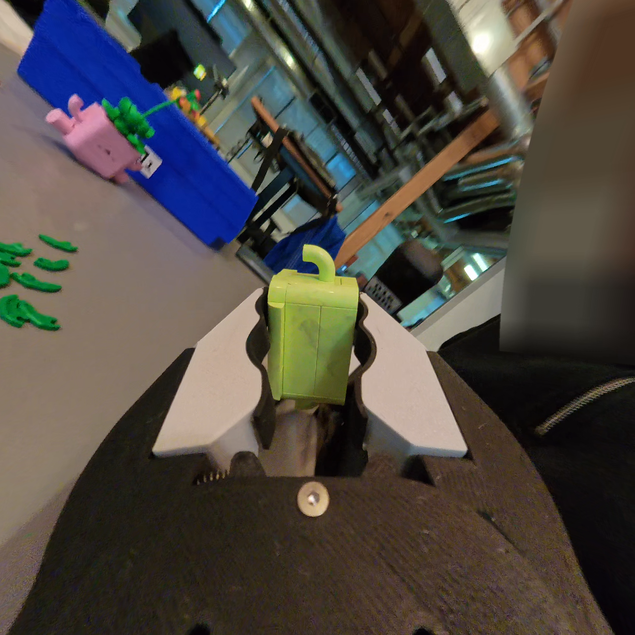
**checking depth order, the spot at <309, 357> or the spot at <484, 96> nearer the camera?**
Weighing the spot at <309, 357> against the spot at <484, 96> for camera distance, the nearer is the spot at <309, 357>.

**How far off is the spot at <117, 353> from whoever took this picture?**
From the viewpoint of this photo, the spot at <117, 353> is 15.3 centimeters away.

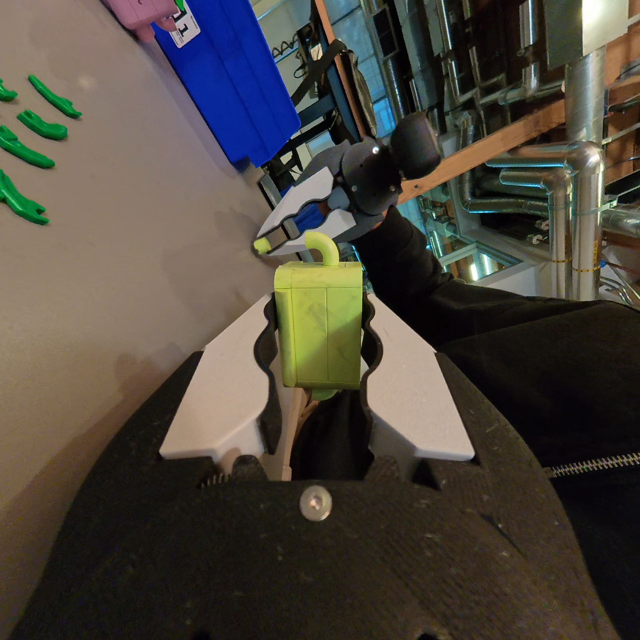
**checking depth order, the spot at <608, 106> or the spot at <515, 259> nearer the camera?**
Weighing the spot at <608, 106> against the spot at <515, 259> for camera distance, the nearer is the spot at <608, 106>.

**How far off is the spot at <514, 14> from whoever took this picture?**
From the viewpoint of this photo, the spot at <514, 14> is 267.3 centimeters away.

